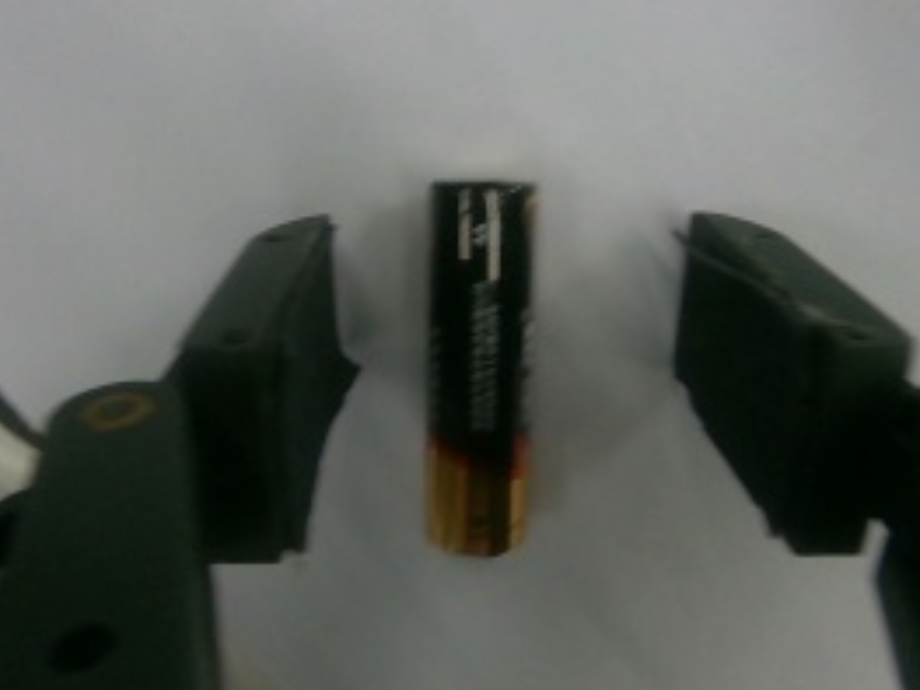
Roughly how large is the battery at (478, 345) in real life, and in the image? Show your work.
Real span ≈ 5.1 cm
Edge pixels: (474, 555), (482, 184)
Span in pixels = √((482 − 474)² + (555 − 184)²) = 371 px
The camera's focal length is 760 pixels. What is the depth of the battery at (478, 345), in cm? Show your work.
Depth = focal length × real span / span in pixels = 760 × 5.1 / 371 = 10.4 cm
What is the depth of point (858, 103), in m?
0.104
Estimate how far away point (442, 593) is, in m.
0.119
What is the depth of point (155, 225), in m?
0.113
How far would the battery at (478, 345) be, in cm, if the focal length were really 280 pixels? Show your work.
Depth = focal length × real span / span in pixels = 280 × 5.1 / 371 = 3.8 cm
